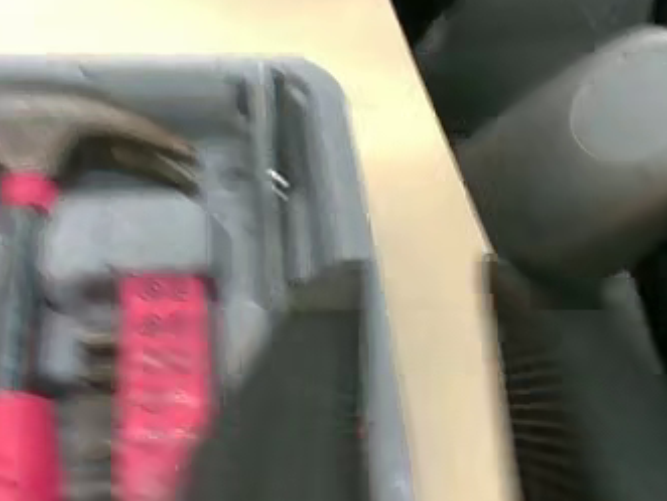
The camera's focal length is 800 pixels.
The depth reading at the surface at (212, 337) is 15.8 centimetres.
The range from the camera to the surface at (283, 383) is 7.3 centimetres.
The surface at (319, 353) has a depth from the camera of 7.7 centimetres.
